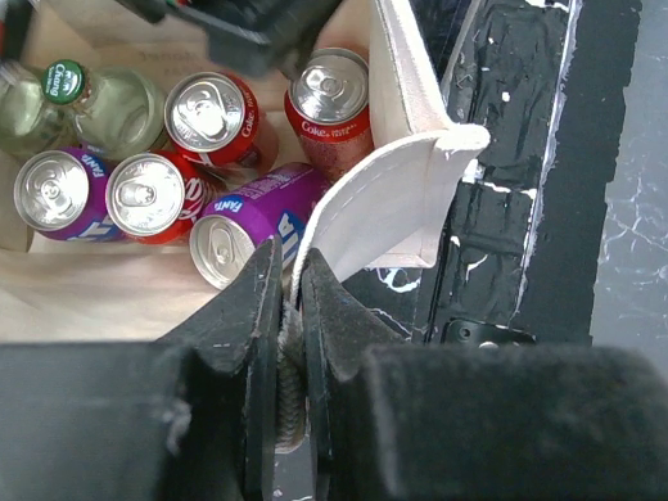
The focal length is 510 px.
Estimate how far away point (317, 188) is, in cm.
38.1
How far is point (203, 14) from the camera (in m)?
0.146
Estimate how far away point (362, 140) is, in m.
0.327
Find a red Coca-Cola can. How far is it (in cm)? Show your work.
Location: (158, 193)
Edges: (126, 233), (185, 159)
Size in pixels = √((185 − 126)² + (233 − 159)²) = 95 px
Actual size ≈ 6.1 cm
Distance = focal length × actual size ÷ size in pixels = 510 × 6.1 ÷ 95 = 32.7 cm
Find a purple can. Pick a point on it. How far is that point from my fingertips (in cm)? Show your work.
Where the fingertips would meet: pixel (292, 260), depth ≈ 14.9 cm
Purple can: pixel (61, 183), depth ≈ 33.5 cm
Forward = object depth − fingertip depth = 33.5 − 14.9 = 18.6 cm
Right of the fingertips ≈ -15.7 cm
Down from the fingertips ≈ -2.8 cm
Total distance = √(forward² + right² + down²) = √(18.6² + (-15.7)² + (-2.8)²) = 24.5 cm
